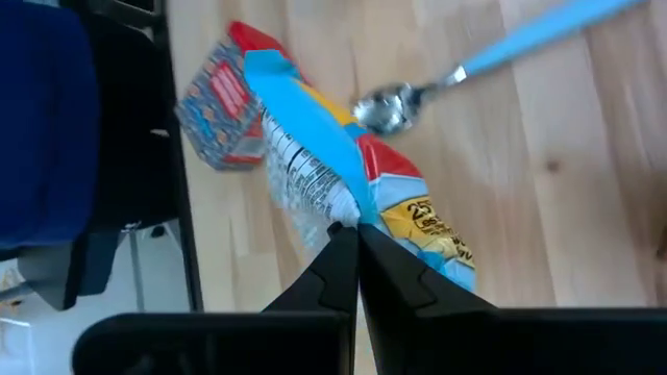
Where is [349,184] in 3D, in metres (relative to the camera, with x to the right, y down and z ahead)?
(0.006, 0.000, 0.117)

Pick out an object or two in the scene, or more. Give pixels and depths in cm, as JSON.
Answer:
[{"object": "bag", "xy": [334, 156], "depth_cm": 12.2}]

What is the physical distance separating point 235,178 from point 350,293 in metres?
0.236

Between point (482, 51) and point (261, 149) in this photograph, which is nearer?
point (482, 51)

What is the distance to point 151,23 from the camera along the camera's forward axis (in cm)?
32.0

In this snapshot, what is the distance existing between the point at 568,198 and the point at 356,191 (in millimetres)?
116

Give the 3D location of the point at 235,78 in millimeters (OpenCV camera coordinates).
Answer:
(-62, -69, 219)

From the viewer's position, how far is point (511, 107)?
0.176 meters

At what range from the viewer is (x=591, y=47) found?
158 mm

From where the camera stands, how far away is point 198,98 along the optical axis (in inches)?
9.37

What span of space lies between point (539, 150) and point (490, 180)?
0.027 meters

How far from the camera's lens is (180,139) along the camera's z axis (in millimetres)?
320

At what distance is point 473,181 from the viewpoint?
186 mm

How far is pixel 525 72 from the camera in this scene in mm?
172

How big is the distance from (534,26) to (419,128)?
0.242 feet

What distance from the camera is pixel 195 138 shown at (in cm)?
24.0

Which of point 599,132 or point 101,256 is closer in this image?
point 599,132

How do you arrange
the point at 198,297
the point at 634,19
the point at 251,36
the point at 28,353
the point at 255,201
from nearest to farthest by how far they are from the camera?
the point at 634,19 → the point at 251,36 → the point at 255,201 → the point at 198,297 → the point at 28,353
